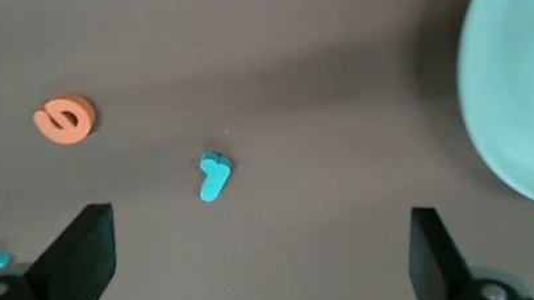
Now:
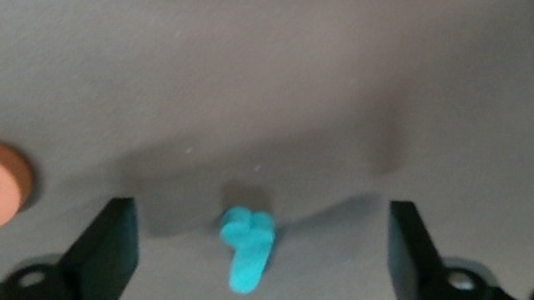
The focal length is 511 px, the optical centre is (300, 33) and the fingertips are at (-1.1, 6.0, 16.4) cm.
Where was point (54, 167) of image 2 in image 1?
[109, 113]
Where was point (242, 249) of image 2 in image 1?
[211, 174]
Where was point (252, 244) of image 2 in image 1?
[217, 172]
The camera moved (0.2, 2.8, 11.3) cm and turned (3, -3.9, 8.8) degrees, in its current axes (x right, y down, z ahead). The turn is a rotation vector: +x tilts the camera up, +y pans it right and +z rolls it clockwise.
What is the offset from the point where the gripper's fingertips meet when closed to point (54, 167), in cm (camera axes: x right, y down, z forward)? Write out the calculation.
Same point in image 1: (109, 113)
Lens distortion: small
With the camera's turn undone = (109, 113) rotated by (-3, 3.9, -8.8) degrees = (162, 164)
Parallax in x = 162 - 54 = 108 px
Pixels from centre = 162 - 300 = -138 px
Depth = (focal length × move right - pixels from centre × move ahead) / parallax = (511 × 0.2 - (-138) × 11.3) / 108 = (102.2 - (-1559.4)) / 108 = 1661.6 / 108 = 15.4 cm
Right of the camera = (x - centre x) × depth / focal length = (54 - 300) × 15.4 / 511 = -7.4 cm
Down from the camera = (y - centre y) × depth / focal length = (167 - 33) × 15.4 / 511 = 4.0 cm
From the fingertips = (right, down, depth) - fingertips = (-7.4, 4.0, 15.4) - (-1.1, 6.0, 16.4) = (-6.3, -2.0, -1.0) cm
Would closing now pinch that exact spot? no
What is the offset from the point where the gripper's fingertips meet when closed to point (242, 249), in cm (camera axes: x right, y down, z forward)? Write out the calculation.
Same point in image 1: (211, 174)
Lens distortion: small
With the camera's turn undone = (211, 174) rotated by (-3, 3.9, -8.8) degrees = (270, 211)
Parallax in y = 211 - 249 = -38 px
Pixels from centre = 211 - 33 = 178 px
Depth = (focal length × move down - pixels from centre × move ahead) / parallax = (511 × 2.8 - 178 × 11.3) / (-38) = (1430.8 - 2011.4) / (-38) = -580.6 / (-38) = 15.3 cm
Right of the camera = (x - centre x) × depth / focal length = (242 - 300) × 15.3 / 511 = -1.7 cm
Down from the camera = (y - centre y) × depth / focal length = (249 - 33) × 15.3 / 511 = 6.5 cm
From the fingertips = (right, down, depth) - fingertips = (-1.7, 6.5, 15.3) - (-1.1, 6.0, 16.4) = (-0.6, 0.5, -1.1) cm
Would closing now pinch that exact spot? yes
